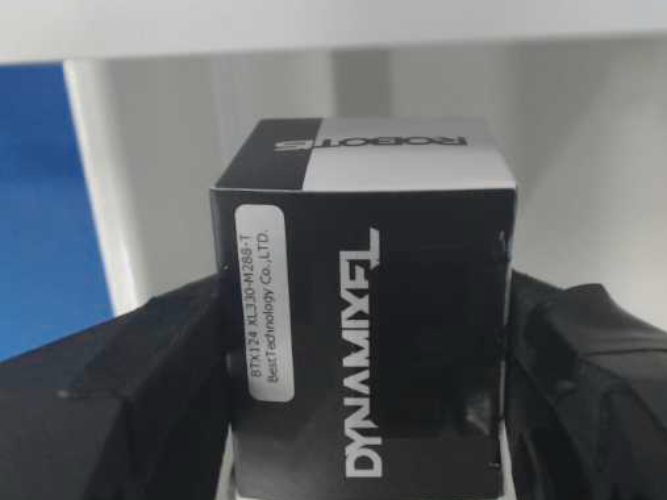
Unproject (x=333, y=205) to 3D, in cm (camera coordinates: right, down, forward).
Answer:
(0.0, -0.7, 12.8)

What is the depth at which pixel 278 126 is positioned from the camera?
0.533ft

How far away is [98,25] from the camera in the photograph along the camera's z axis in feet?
0.43

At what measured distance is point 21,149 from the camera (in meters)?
0.23

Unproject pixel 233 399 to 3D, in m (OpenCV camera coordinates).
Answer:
(-0.017, 0.025, 0.143)

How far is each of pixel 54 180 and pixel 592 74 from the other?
5.60 inches

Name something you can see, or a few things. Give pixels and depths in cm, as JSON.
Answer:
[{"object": "box", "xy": [370, 341], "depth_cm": 13.6}]

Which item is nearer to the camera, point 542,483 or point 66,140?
point 542,483

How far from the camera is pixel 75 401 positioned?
8.5cm

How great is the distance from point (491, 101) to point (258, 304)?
102 mm

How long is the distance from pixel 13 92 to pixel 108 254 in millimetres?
57

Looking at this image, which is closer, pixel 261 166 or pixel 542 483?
pixel 542 483

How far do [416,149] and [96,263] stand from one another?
0.418 feet

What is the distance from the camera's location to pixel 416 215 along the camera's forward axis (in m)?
0.13

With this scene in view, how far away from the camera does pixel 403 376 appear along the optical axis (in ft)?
0.45

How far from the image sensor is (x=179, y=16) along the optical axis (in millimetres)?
130

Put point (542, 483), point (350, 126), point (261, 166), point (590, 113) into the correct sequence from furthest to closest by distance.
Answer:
point (590, 113)
point (350, 126)
point (261, 166)
point (542, 483)

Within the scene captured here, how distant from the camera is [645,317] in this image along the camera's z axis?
0.23m
